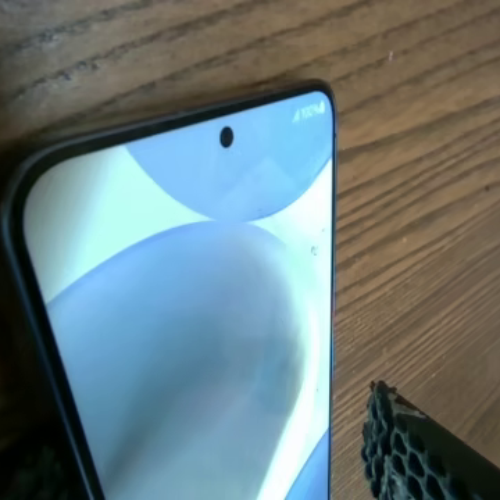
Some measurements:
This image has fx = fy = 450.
1. In the wrist view, how should the gripper be shifted to sit in line with the phone @ (168, 210)?
left by 12 millimeters, up by 43 millimeters
2. how far ahead along the gripper direction is the phone @ (168, 210)
roughly 6 millimeters
